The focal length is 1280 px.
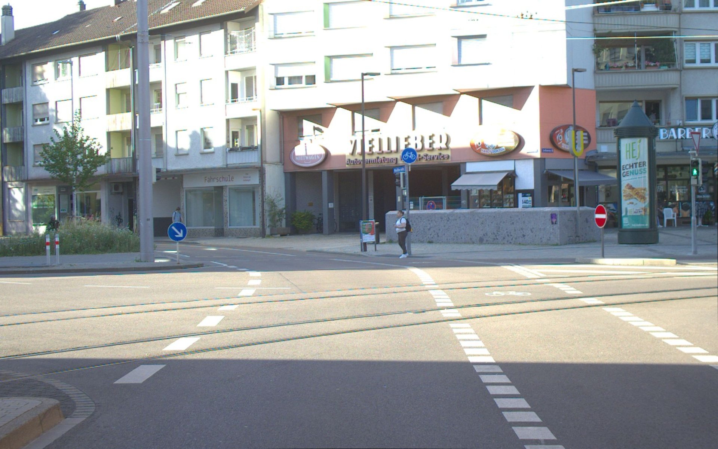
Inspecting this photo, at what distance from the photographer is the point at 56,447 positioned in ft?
26.9

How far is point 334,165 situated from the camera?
70.0m

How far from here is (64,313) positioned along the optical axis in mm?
19326

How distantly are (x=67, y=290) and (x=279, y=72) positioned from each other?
4864cm

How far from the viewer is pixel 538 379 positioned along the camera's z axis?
11581mm

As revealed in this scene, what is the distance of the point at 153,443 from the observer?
8371 millimetres

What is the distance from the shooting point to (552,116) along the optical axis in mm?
59256

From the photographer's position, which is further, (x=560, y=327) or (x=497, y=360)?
(x=560, y=327)

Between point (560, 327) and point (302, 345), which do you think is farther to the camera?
point (560, 327)

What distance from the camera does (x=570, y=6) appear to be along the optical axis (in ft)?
194

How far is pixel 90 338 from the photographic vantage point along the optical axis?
15353mm

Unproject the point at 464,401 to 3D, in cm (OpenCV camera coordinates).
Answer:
(88, 146, 1040)

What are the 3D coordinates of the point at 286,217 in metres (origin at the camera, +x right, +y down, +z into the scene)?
(-3.91, -0.13, 71.68)

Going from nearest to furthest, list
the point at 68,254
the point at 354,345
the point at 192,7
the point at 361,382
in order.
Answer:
the point at 361,382
the point at 354,345
the point at 68,254
the point at 192,7

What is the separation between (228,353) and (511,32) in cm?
4799

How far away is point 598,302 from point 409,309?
9.79 ft

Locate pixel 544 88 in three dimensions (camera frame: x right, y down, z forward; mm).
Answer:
(8733, -6064, 59457)

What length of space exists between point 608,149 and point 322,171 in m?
18.4

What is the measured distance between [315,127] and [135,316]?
5333cm

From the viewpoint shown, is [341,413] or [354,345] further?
[354,345]

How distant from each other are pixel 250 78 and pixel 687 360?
2488 inches

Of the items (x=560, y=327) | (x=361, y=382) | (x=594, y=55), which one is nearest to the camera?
(x=361, y=382)

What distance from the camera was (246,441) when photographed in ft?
27.9
